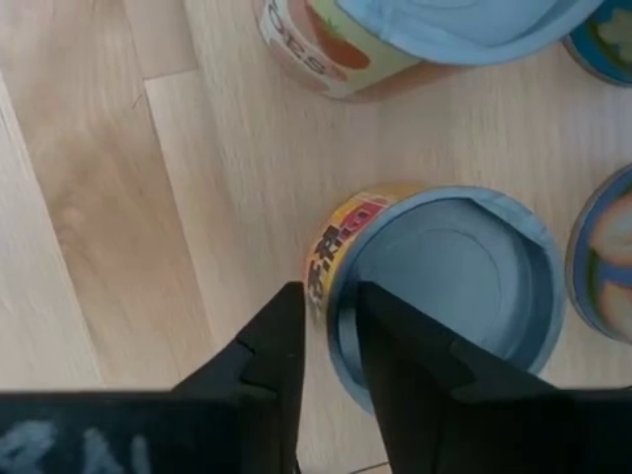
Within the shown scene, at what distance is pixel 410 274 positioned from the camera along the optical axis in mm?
114

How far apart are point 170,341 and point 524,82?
0.16m

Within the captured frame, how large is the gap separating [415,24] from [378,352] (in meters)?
0.06

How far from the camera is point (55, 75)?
0.15 meters

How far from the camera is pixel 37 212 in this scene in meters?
0.15

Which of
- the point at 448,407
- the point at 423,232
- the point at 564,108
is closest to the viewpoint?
the point at 448,407

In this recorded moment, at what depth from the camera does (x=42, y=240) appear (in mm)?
155

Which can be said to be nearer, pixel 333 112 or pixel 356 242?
pixel 356 242

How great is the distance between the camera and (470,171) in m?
0.14

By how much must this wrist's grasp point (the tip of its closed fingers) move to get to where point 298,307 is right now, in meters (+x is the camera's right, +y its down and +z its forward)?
(-0.007, -0.004, -0.017)

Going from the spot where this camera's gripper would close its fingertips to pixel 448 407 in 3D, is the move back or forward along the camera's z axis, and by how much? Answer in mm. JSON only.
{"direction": "back", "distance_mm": 47}

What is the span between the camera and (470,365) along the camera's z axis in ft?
0.22

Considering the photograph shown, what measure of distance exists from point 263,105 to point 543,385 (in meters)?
0.10

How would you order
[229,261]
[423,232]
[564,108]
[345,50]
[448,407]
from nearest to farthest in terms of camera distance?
[448,407]
[345,50]
[423,232]
[564,108]
[229,261]

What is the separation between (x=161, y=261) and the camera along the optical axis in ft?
0.54

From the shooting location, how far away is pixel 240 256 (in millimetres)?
172

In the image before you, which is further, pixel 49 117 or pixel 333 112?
pixel 49 117

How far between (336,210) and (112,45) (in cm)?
10.3

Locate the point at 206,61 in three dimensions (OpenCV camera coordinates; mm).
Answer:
(-30, -49, 117)

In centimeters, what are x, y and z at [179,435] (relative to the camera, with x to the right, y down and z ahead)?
(-1.1, 1.6, 3.4)

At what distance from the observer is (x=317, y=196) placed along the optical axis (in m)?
0.13

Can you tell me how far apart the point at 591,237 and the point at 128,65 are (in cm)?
17.1

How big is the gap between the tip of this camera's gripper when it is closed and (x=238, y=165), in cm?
4.9

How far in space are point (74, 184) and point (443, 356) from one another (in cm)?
14.4

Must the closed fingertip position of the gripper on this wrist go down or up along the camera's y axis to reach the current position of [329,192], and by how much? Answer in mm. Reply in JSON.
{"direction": "up", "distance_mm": 32}

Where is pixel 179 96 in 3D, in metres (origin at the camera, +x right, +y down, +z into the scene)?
(-0.051, -0.052, 0.157)
